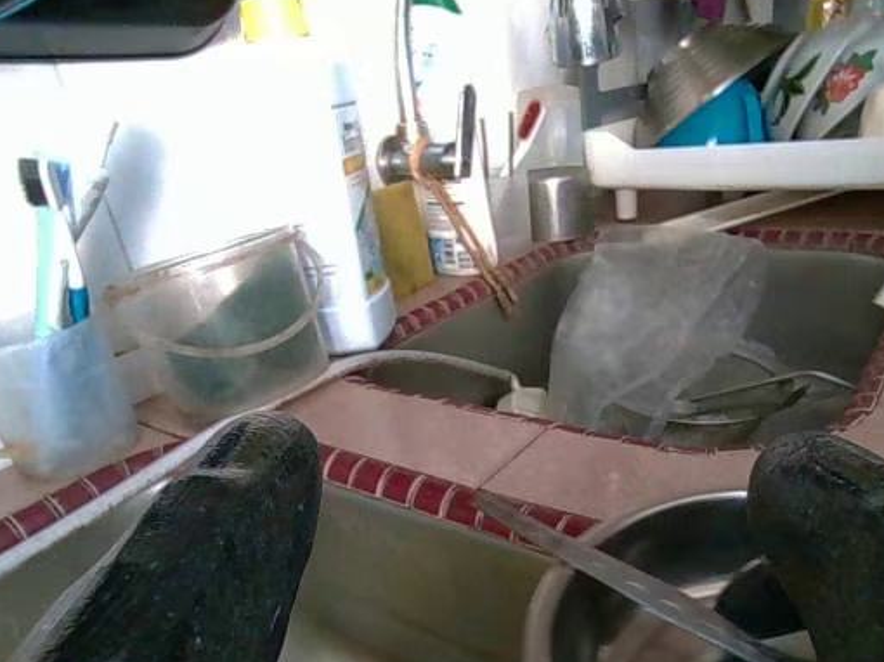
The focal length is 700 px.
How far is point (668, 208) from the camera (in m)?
0.759
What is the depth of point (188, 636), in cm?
6.0
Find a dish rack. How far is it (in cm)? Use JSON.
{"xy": [685, 163], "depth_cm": 68.6}
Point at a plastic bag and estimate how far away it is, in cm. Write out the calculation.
Pixel: (663, 302)
Edges: (564, 312), (734, 346)
Span in the image = sqrt((734 - 564)^2 + (346 - 312)^2) = 173 px
Actual span: about 16.3 cm
Distance = focal length * actual span / span in the image = 700 * 16.3 / 173 = 66.0 cm
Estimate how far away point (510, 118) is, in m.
0.684
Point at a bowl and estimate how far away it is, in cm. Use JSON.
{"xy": [862, 66], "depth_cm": 65.0}
